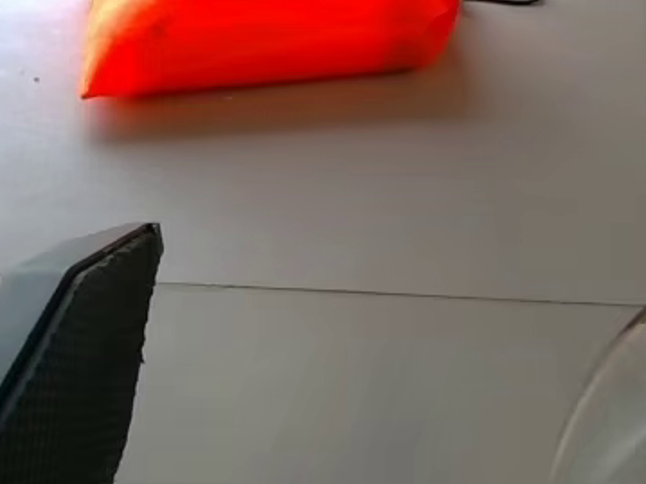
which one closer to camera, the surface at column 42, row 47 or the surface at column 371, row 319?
The surface at column 371, row 319

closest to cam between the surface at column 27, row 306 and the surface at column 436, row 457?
The surface at column 27, row 306

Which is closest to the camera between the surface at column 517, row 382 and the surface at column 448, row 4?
The surface at column 517, row 382

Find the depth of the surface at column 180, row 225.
Roughly 21.5 centimeters

